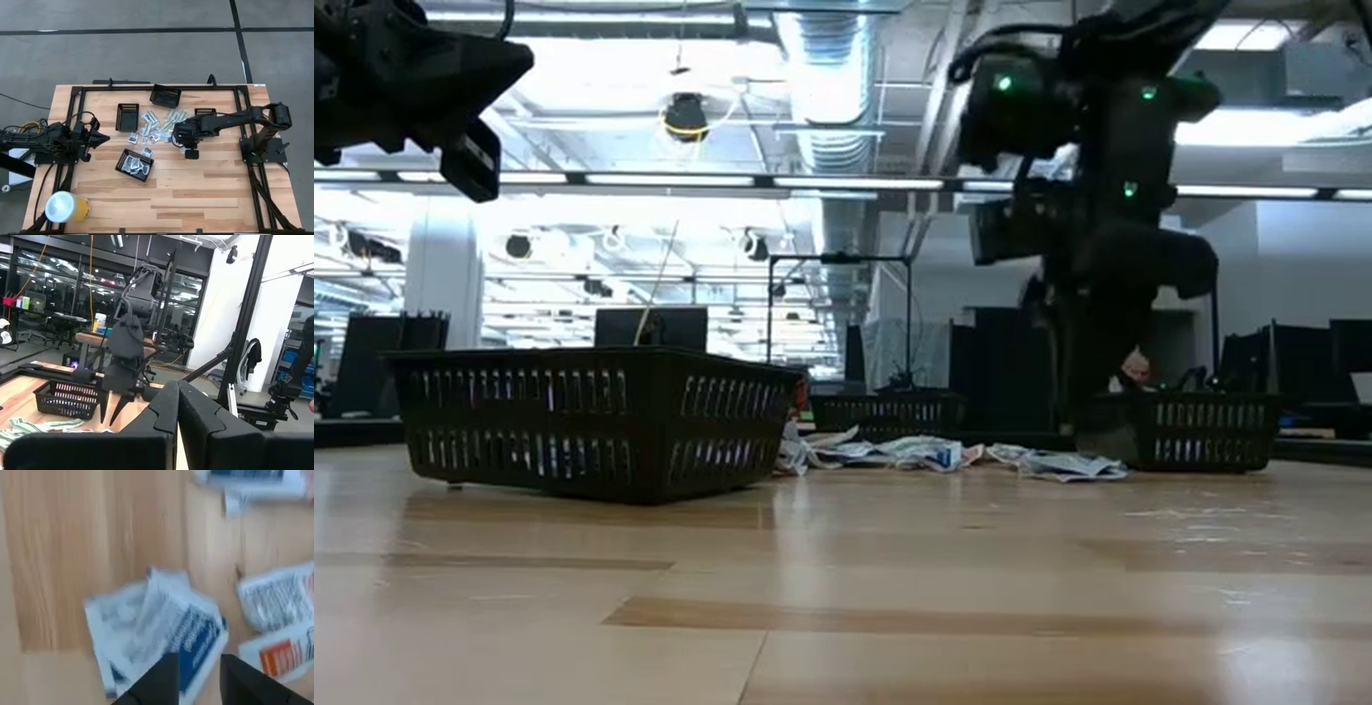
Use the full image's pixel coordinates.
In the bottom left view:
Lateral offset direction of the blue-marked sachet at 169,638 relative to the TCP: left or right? left
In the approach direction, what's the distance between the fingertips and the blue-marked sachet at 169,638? 1 inch
